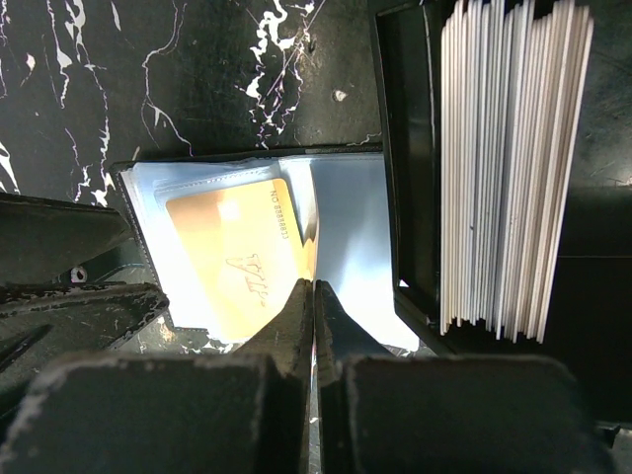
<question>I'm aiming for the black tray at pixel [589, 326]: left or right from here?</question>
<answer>Looks like right.</answer>
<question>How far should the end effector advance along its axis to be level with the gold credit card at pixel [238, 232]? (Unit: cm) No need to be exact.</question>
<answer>Roughly 3 centimeters.</answer>
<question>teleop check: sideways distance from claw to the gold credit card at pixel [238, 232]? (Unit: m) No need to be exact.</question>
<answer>Maybe 0.03 meters left.</answer>
